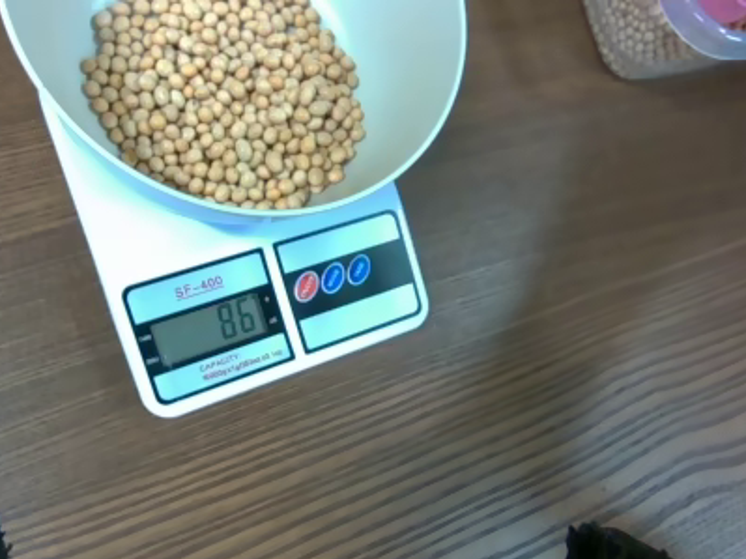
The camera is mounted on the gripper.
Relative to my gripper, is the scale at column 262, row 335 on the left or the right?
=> left
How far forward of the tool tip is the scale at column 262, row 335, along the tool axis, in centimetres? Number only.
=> 19.0
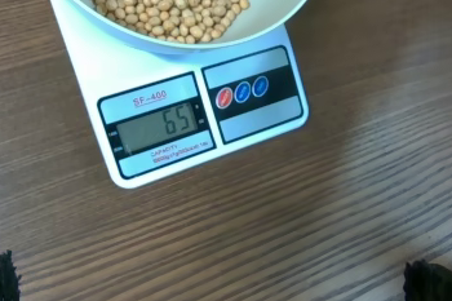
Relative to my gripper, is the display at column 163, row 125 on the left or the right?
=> left
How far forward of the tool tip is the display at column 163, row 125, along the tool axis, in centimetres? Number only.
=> 18.4
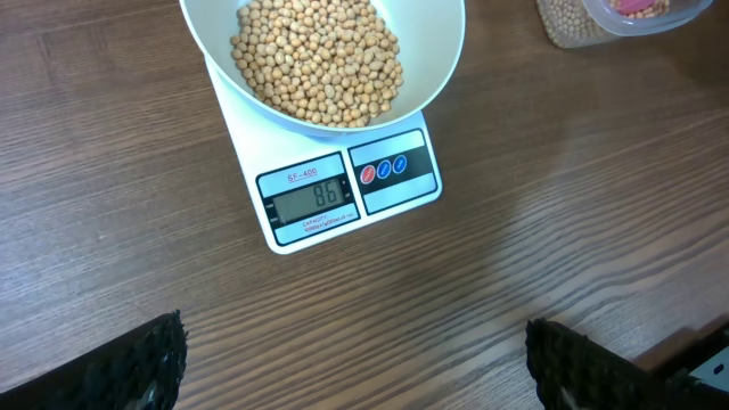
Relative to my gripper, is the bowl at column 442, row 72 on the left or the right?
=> right
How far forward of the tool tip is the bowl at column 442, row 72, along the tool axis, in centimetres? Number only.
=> 17.5
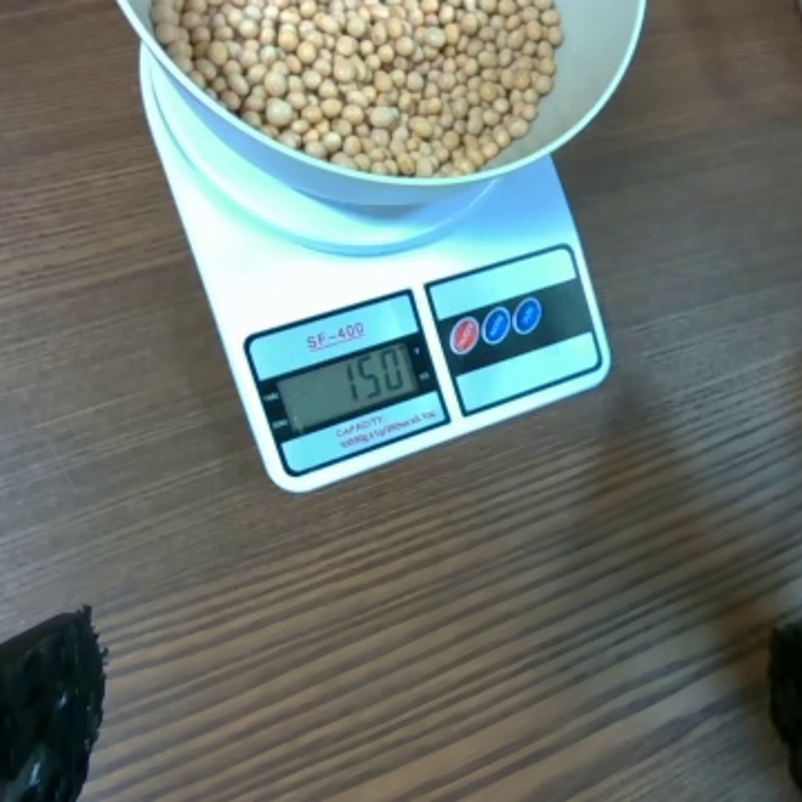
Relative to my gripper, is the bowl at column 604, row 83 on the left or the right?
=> right
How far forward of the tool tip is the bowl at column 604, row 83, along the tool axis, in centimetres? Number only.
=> 17.9
